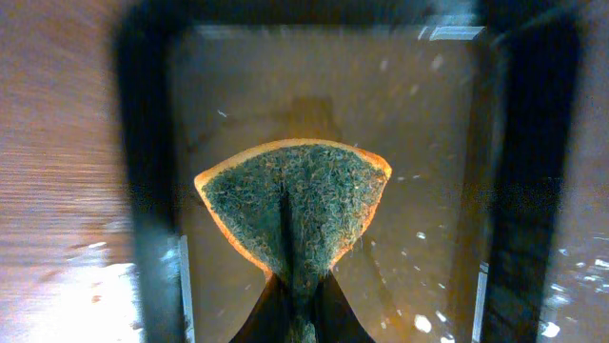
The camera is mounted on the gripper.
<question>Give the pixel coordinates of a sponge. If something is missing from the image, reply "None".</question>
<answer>x=296, y=194</answer>
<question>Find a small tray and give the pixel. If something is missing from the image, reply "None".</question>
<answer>x=429, y=113</answer>
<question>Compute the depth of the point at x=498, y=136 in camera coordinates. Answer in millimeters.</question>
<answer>165 millimetres</answer>
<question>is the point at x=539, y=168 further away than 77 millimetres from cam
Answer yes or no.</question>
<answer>yes</answer>
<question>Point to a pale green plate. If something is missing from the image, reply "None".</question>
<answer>None</answer>
